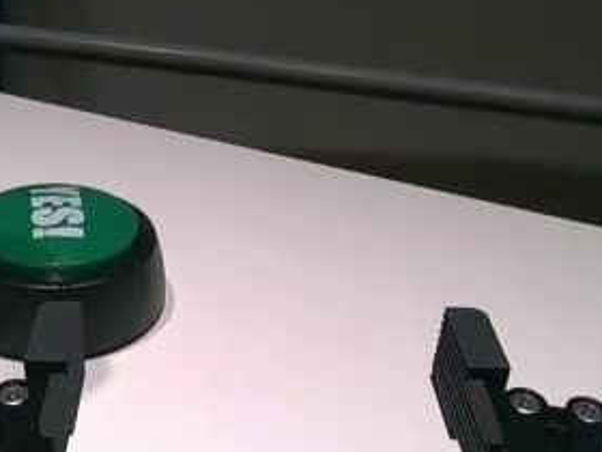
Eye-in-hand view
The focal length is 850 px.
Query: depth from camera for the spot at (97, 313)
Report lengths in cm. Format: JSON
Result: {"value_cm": 26.9}
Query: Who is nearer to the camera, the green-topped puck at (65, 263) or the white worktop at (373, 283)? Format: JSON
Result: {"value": "green-topped puck"}
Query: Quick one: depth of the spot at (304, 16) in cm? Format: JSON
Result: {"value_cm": 72.9}
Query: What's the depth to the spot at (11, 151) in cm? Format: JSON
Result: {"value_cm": 41.1}
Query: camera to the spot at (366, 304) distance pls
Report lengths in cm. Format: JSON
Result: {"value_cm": 34.1}
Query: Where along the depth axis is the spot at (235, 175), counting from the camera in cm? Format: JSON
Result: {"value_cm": 42.1}
